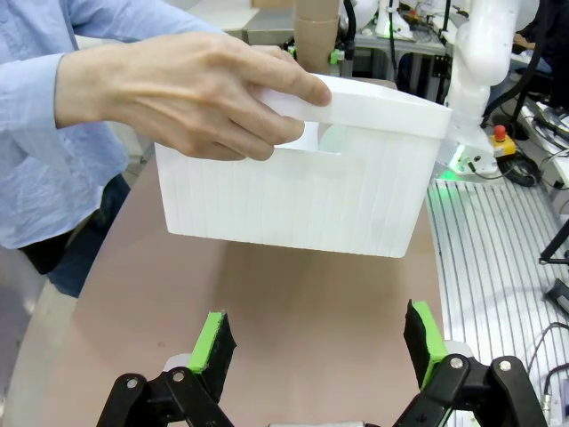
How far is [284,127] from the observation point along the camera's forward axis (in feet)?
0.646

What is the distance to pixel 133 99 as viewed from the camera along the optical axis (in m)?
0.175

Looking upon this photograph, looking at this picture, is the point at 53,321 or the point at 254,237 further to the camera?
the point at 53,321

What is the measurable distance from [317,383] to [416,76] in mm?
2225

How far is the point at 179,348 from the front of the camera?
1.394 feet

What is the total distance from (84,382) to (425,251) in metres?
0.593

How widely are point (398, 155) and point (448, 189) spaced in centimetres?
63.9

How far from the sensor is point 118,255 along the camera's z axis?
0.533m

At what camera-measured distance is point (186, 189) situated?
29.5cm

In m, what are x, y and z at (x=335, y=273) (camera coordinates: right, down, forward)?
(0.079, 0.084, 0.496)

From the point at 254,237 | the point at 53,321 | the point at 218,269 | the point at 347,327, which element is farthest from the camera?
the point at 53,321

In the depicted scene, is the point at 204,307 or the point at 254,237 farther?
the point at 204,307

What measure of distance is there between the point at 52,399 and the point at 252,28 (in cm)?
190.3

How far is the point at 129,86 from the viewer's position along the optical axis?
0.559ft

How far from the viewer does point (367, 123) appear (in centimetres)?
23.3

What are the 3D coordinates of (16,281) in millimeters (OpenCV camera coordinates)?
(-1712, 394, 1514)

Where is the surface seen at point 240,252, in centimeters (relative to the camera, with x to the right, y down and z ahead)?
(-7.4, 5.4, 53.0)

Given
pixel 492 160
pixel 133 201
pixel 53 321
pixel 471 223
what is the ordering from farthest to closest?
pixel 53 321 → pixel 492 160 → pixel 471 223 → pixel 133 201

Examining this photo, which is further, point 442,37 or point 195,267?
point 442,37

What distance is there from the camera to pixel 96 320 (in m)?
0.452

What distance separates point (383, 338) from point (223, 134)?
1.203 ft

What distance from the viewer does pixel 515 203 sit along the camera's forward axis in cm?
75.1

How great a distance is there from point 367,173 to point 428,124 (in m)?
0.067
